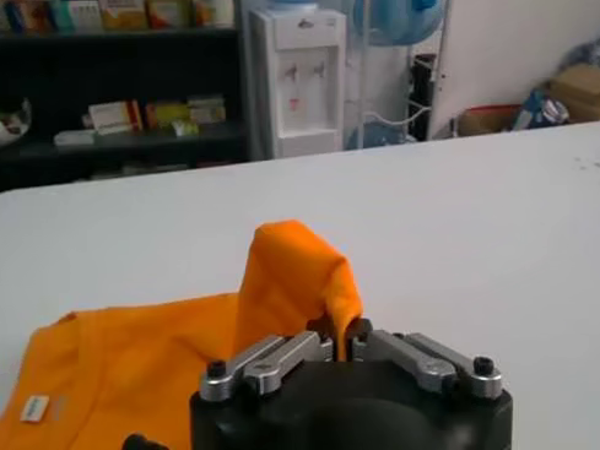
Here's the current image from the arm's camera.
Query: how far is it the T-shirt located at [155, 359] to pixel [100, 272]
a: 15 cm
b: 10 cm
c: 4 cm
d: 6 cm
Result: a
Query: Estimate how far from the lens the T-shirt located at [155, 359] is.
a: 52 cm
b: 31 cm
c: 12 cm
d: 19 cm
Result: b
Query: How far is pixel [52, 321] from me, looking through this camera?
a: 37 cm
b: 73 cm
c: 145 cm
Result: a
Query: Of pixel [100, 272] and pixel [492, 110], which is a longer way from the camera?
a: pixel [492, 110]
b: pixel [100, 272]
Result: a
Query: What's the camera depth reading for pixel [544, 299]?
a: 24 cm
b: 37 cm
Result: b
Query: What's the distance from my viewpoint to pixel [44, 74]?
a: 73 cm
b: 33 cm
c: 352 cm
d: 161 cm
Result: d
